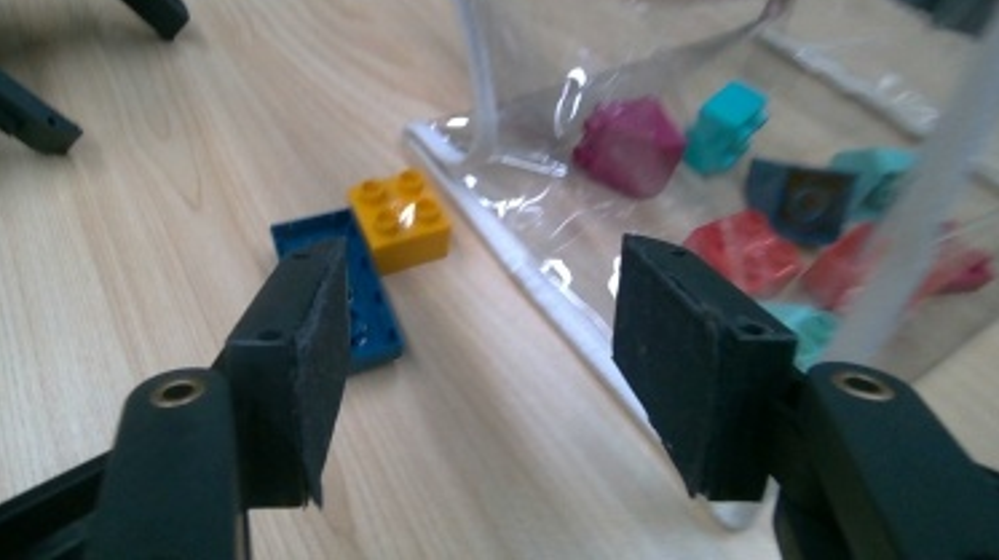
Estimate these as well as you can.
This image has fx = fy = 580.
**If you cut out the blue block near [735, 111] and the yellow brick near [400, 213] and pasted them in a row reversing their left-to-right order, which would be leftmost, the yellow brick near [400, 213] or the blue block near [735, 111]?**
the blue block

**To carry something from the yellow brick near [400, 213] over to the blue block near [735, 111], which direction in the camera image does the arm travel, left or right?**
right

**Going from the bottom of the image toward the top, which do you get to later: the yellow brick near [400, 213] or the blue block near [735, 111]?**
the blue block

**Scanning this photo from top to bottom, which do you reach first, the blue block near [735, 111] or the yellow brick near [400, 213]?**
the blue block

